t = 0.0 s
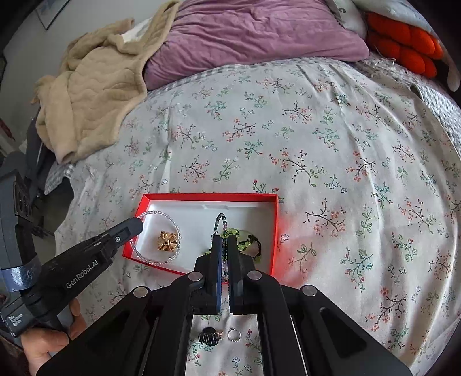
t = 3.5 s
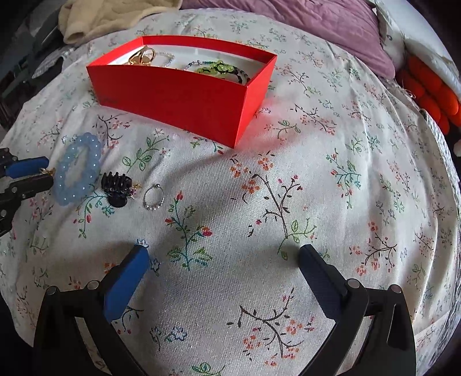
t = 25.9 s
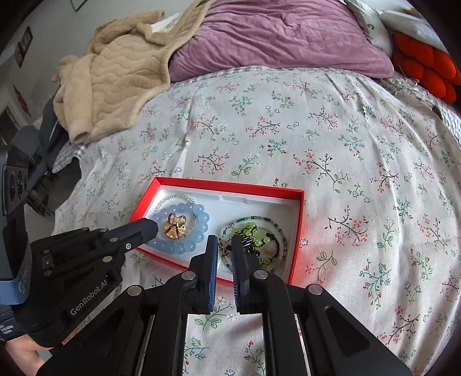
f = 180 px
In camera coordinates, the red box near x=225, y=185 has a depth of 195mm.
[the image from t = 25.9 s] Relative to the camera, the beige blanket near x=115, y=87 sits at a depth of 522mm.
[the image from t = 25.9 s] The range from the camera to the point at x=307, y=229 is 194mm.
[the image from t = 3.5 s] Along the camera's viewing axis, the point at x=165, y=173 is 133mm out.
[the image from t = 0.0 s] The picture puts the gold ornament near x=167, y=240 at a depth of 202mm.
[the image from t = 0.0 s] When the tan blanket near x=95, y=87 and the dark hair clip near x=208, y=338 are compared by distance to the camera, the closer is the dark hair clip.
